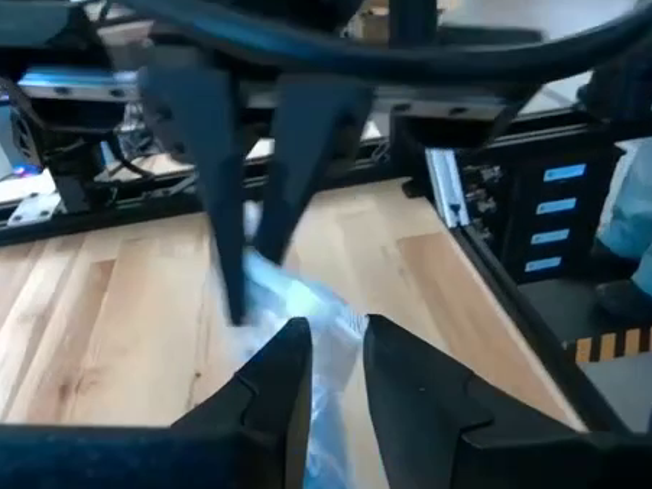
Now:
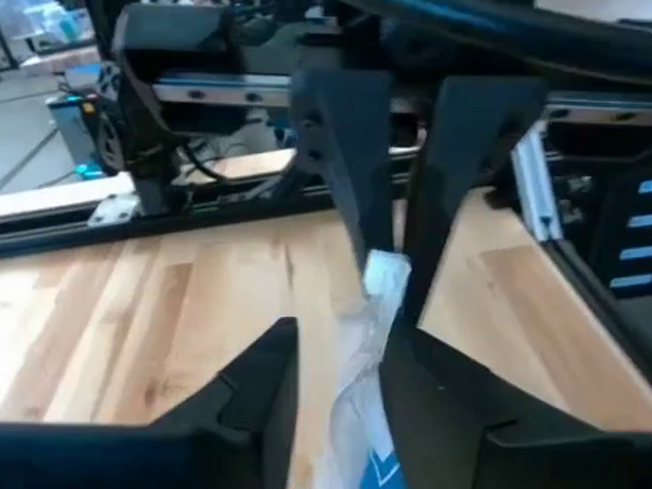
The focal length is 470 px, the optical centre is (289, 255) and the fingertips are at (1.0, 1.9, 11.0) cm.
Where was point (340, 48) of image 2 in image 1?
[194, 46]
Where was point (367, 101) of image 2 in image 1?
[208, 99]
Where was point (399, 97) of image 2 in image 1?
[264, 92]
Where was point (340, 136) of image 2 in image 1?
[188, 131]
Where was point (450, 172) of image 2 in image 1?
[292, 166]
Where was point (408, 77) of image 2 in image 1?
[257, 74]
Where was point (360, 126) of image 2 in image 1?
[205, 122]
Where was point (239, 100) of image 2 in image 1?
[106, 96]
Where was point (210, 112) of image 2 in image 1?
[88, 108]
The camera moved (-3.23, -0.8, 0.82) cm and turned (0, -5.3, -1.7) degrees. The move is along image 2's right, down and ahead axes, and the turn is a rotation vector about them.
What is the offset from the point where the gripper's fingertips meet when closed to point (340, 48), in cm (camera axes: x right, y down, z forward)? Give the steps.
Match in image 1: (194, 46)
Lens distortion: small
With the camera's turn undone = (194, 46) rotated by (0, 5.3, 1.7) degrees = (245, 47)
Shift in x = 245 - 340 = -95 px
Pixels from centre = 245 - 289 = -44 px
Depth = (focal length × move right - pixels from centre × move ahead) / shift = (470 × (-3.23) - (-44) × 0.82) / (-95) = (-1518.1 - (-36.08)) / (-95) = -1482.02 / (-95) = 15.6 cm
Right of the camera = (x - centre x) × depth / focal length = (340 - 289) × 15.6 / 470 = 1.7 cm
Down from the camera = (y - centre y) × depth / focal length = (48 - 255) × 15.6 / 470 = -6.9 cm
Offset = (right, down, depth) - fingertips = (1.7, -6.9, 15.6) - (1.0, 1.9, 11.0) = (0.7, -8.8, 4.6) cm
Is that point where the fingertips would close? no
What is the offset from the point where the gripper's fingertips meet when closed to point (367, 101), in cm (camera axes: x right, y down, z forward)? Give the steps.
Match in image 1: (208, 99)
Lens distortion: small
With the camera's turn undone = (208, 99) rotated by (0, 5.3, 1.7) degrees = (257, 99)
Shift in x = 257 - 367 = -110 px
Pixels from centre = 257 - 289 = -32 px
Depth = (focal length × move right - pixels from centre × move ahead) / shift = (470 × (-3.23) - (-32) × 0.82) / (-110) = (-1518.1 - (-26.24)) / (-110) = -1491.86 / (-110) = 13.6 cm
Right of the camera = (x - centre x) × depth / focal length = (367 - 289) × 13.6 / 470 = 2.3 cm
Down from the camera = (y - centre y) × depth / focal length = (101 - 255) × 13.6 / 470 = -4.5 cm
Offset = (right, down, depth) - fingertips = (2.3, -4.5, 13.6) - (1.0, 1.9, 11.0) = (1.3, -6.4, 2.6) cm
Is that point where the fingertips would close? no
